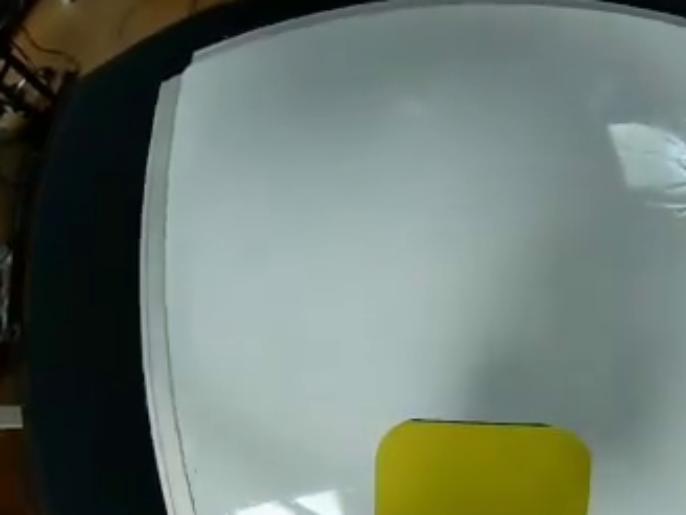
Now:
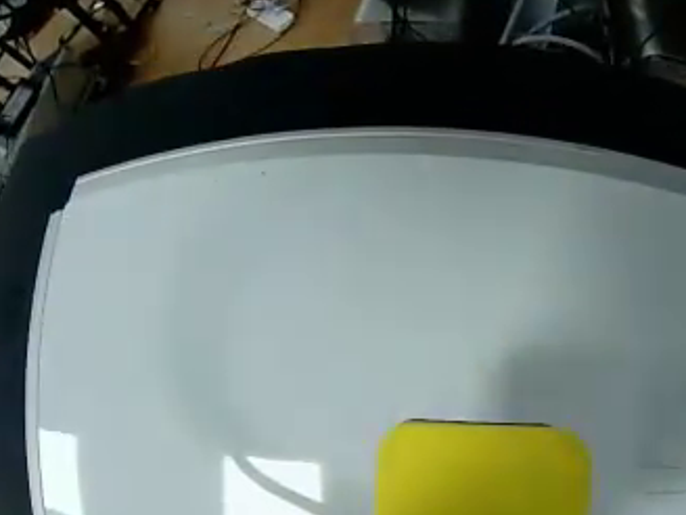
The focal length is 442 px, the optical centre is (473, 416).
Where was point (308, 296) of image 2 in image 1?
[491, 69]
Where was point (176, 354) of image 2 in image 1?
[378, 114]
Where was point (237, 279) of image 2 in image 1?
[425, 65]
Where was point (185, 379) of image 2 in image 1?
[393, 127]
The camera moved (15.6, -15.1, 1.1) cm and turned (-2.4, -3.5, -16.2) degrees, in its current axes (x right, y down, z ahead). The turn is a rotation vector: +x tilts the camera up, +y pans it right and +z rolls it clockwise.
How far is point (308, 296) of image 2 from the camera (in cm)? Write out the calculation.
In image 1: (491, 69)
Lens distortion: too large to triangulate
Depth ~ 18.3 cm
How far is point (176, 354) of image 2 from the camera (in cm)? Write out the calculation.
In image 1: (378, 114)
Lens distortion: too large to triangulate
Depth ~ 18.2 cm
